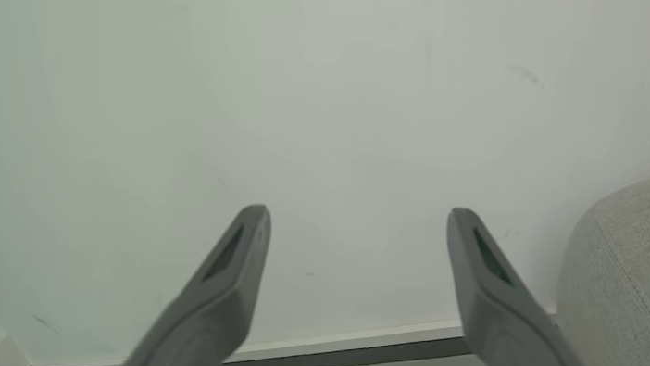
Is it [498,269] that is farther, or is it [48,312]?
[48,312]

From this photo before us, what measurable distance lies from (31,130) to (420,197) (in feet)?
1.889

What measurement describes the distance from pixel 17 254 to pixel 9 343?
232 mm

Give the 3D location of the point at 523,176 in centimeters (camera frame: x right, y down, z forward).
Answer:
(26.1, -0.9, 58.0)

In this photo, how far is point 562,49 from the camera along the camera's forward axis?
1.650ft

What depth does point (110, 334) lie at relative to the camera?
2.861 feet

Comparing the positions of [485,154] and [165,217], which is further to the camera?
[165,217]

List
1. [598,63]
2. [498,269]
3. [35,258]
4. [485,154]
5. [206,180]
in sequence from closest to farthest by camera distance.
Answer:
[498,269] < [598,63] < [485,154] < [206,180] < [35,258]

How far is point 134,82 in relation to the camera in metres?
0.633

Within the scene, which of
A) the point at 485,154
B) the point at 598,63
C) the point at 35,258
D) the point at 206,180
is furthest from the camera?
the point at 35,258

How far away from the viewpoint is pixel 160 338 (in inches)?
3.05

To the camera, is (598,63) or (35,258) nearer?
(598,63)

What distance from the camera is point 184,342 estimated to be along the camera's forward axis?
78mm

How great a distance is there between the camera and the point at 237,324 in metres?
0.090

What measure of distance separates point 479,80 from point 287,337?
53.2 cm

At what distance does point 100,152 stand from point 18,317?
446 mm

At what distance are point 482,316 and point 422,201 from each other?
1.803 ft

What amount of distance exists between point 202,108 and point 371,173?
24.4 cm

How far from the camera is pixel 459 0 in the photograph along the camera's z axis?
50.5cm

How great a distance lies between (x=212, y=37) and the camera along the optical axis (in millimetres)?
584

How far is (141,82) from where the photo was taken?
63.1cm

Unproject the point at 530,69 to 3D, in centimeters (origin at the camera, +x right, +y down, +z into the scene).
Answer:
(24.1, -13.3, 52.0)

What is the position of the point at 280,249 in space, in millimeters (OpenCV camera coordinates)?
(-69, 103, 710)
